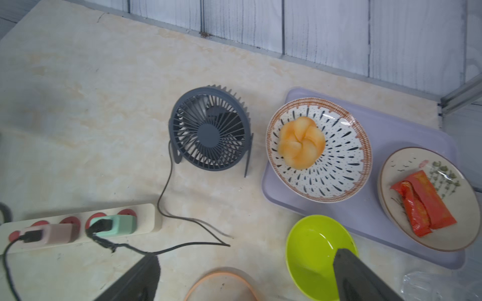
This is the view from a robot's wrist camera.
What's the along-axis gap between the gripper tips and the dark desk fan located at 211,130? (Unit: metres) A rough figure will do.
0.19 m along the approach axis.
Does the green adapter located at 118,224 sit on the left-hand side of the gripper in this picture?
yes
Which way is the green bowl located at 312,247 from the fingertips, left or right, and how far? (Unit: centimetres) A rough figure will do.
Probably 13 cm to the right.
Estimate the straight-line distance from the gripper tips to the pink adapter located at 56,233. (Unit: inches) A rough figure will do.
Something like 11 in.
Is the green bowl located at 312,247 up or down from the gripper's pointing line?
To aim directly at the green bowl located at 312,247, the end effector must shift, in its own frame, down.
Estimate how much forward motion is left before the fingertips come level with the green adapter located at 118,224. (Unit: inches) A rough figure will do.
That'd be 4 in.
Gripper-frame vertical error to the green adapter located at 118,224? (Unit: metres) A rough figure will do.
It's 0.09 m down in the gripper's frame.
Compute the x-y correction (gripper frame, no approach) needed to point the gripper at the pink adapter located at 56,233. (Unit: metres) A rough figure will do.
Go 0.25 m to the left and 0.10 m down.
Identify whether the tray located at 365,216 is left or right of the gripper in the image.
The answer is right.
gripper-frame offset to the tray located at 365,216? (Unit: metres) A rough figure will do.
In the gripper's own frame, the offset from the fingertips to the tray located at 365,216 is 0.24 m to the right, 0.14 m down and 0.18 m forward.
